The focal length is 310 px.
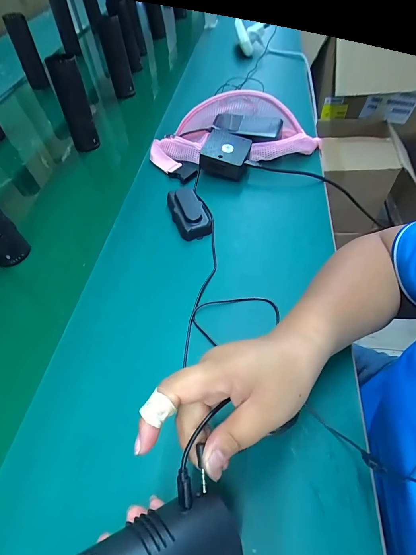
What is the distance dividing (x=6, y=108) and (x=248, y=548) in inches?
67.78

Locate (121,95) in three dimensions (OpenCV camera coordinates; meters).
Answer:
(-0.240, -0.504, 0.847)

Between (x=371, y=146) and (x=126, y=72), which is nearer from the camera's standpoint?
(x=126, y=72)

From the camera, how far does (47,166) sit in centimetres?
153.4

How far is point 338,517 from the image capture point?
264 millimetres

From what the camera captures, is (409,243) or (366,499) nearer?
(366,499)

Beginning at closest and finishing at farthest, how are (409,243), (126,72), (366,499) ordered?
(366,499) < (409,243) < (126,72)

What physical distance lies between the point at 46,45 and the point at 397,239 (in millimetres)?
1250

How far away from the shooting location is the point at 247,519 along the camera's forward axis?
262mm

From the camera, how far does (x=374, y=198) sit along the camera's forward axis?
103.2 cm

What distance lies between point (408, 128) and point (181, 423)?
121.3cm

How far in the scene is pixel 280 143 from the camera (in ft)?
1.788

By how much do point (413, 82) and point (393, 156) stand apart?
0.185 m

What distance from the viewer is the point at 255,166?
1.742ft

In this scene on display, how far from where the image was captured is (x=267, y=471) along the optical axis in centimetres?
28.3

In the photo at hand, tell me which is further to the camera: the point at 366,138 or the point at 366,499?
the point at 366,138

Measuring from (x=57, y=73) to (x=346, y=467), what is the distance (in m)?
0.751

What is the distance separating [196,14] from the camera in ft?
4.163

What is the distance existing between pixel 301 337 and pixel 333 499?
15.6 centimetres

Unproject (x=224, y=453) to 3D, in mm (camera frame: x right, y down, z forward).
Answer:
(11, 115, 200)

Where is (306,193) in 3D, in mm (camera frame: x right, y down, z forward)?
(173, -147, 538)

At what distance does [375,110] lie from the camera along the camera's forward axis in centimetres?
96.5

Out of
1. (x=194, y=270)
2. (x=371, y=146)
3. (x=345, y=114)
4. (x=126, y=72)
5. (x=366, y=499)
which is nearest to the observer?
(x=366, y=499)
